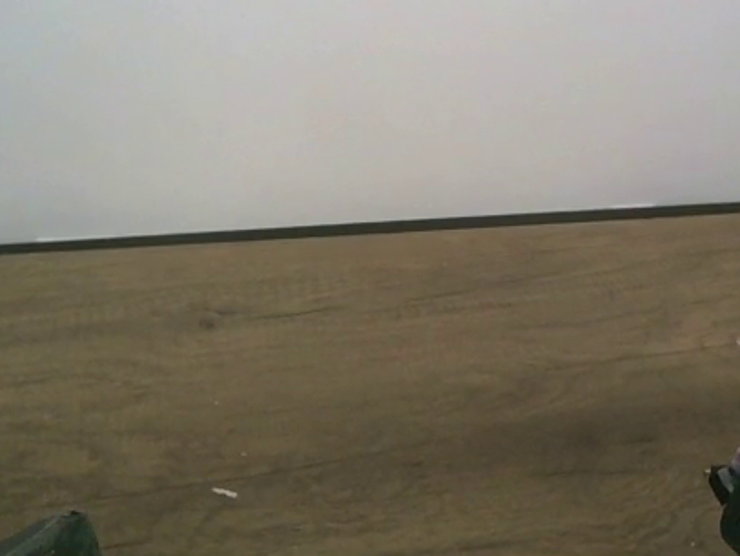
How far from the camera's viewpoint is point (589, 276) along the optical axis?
0.622 m

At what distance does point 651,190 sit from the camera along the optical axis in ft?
2.389

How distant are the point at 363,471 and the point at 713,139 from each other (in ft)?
1.638

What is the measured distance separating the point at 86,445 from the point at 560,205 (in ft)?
1.592

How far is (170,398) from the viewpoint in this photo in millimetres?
493

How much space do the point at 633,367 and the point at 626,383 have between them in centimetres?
1.9

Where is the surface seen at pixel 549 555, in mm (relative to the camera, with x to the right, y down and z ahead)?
(110, 170, 426)

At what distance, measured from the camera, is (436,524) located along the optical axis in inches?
17.21

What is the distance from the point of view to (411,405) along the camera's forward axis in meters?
0.502

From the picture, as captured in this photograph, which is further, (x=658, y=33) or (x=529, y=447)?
(x=658, y=33)

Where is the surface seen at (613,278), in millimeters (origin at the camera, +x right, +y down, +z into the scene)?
(217, 0, 623)

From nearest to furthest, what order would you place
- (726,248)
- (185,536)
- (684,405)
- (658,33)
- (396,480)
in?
(185,536)
(396,480)
(684,405)
(658,33)
(726,248)

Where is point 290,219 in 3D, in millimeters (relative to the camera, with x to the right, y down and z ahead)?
(-71, -53, 662)

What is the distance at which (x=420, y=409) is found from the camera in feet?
1.646

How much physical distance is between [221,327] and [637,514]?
1.058 feet

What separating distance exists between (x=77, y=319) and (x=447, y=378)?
274 mm

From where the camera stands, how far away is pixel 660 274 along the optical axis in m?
0.632

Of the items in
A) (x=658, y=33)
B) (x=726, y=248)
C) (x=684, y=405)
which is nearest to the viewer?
(x=684, y=405)

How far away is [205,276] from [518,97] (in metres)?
0.306

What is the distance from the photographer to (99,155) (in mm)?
580

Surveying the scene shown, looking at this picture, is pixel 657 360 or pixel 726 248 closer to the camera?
pixel 657 360

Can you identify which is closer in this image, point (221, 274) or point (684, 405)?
point (684, 405)

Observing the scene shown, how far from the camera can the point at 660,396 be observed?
52.6 cm
